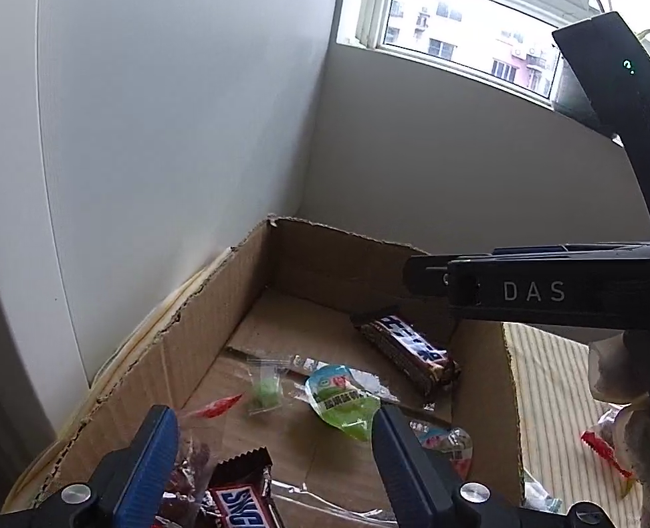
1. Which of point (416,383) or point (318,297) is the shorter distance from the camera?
point (416,383)
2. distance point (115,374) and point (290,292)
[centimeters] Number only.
14.8
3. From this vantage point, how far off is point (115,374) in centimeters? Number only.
20.4
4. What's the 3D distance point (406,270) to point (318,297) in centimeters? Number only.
12.2
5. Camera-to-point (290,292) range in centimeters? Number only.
31.4
